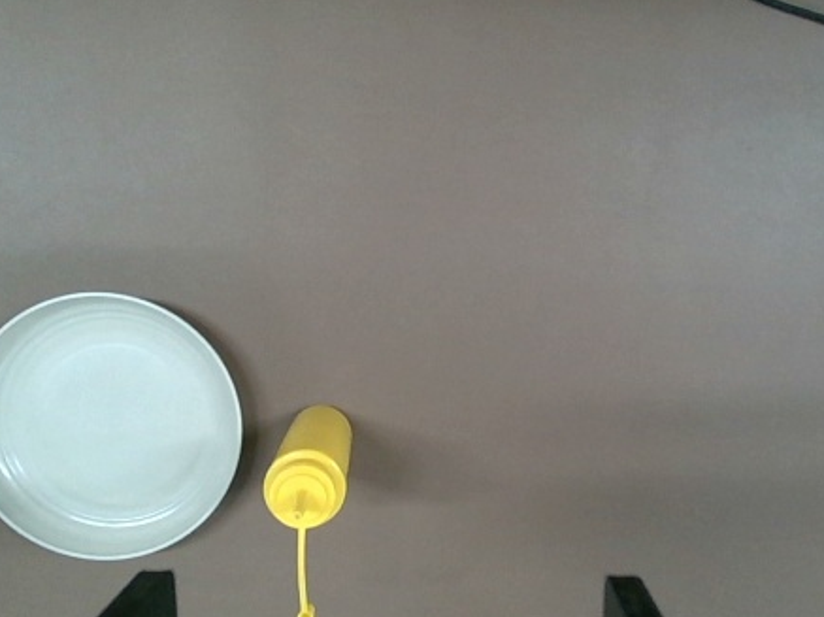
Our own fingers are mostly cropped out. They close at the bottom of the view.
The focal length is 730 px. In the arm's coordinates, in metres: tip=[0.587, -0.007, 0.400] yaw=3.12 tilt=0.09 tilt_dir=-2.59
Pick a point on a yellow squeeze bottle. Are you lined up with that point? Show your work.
Yellow squeeze bottle: at (308, 474)
Where the gripper would land: (387, 368)
Offset right in the picture ≈ -0.046 m
Offset up in the picture ≈ -0.042 m
Picture right, in the arm's axes = (cos(yaw), sin(yaw)) = (cos(3.12), sin(3.12)) = (-1.000, 0.022)
Picture up, in the arm's axes = (-sin(yaw), cos(yaw)) = (-0.022, -1.000)
Move = offset right × picture right + offset up × picture up = -0.046 × (-1.000, 0.022) + (-0.042) × (-0.022, -1.000) = (0.047, 0.041) m
Goal = tip + move = (0.587, -0.007) + (0.047, 0.041) = (0.634, 0.034) m
Length of the move = √(0.047² + 0.041²) = 0.062 m
Lined up (within 0.02 m)? 0.062 ≥ 0.02, so no
